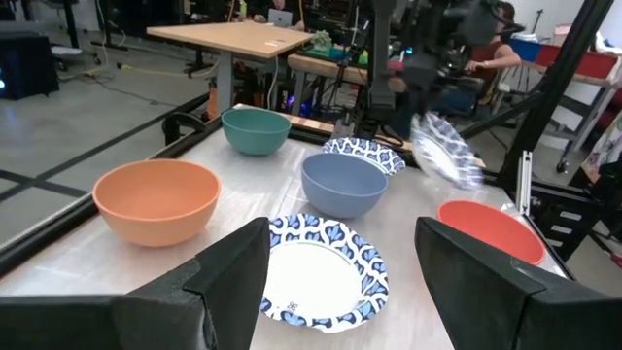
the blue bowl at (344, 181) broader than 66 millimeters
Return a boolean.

true

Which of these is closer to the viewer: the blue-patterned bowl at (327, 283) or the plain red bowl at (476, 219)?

the blue-patterned bowl

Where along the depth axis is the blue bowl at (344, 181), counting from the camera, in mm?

580 millimeters

